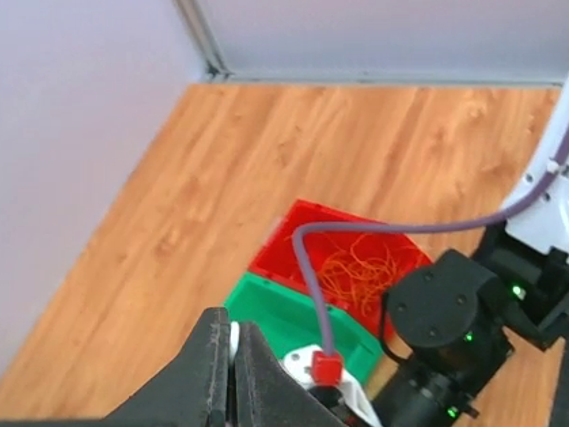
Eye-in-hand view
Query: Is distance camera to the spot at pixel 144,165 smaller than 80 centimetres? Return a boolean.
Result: false
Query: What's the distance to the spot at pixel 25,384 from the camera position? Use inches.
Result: 31.5
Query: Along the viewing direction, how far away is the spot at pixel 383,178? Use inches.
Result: 33.3
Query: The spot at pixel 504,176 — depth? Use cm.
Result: 78.7
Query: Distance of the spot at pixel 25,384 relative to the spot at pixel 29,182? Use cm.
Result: 29.2
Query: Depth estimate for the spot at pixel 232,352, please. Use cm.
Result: 11.4
